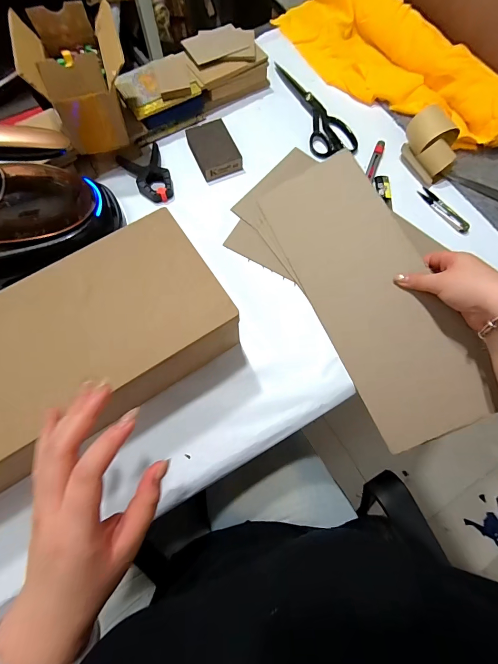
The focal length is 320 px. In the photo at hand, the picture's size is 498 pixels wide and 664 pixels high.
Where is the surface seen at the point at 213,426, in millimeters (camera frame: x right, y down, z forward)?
(-47, 126, 422)

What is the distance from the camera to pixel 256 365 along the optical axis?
1.452 ft

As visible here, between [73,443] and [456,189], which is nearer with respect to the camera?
[73,443]

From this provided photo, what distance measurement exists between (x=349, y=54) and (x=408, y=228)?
1.313 ft

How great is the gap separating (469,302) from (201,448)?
14.44 inches

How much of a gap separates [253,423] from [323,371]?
4.69 inches

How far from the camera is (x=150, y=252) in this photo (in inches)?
14.56

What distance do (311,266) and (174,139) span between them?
0.341m

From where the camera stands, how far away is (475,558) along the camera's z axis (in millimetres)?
984

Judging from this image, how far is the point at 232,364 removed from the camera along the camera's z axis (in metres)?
0.442

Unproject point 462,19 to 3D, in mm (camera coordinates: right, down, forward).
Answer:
(394, -577, 587)

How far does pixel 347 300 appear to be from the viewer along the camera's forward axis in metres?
0.454

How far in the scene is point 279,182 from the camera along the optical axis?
1.732ft

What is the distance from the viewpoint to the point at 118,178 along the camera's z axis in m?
0.528

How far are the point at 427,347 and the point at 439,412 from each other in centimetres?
8.3

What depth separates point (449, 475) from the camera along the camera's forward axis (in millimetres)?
1053

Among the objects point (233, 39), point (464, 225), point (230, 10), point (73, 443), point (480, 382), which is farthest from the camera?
point (230, 10)

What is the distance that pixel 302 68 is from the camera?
61.9cm

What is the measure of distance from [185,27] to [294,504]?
1865 millimetres

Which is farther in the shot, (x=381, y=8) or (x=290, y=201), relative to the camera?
(x=381, y=8)

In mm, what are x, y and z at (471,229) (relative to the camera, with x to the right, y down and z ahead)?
(356, -164, 508)

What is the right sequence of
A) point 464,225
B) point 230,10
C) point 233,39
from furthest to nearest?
point 230,10 → point 233,39 → point 464,225
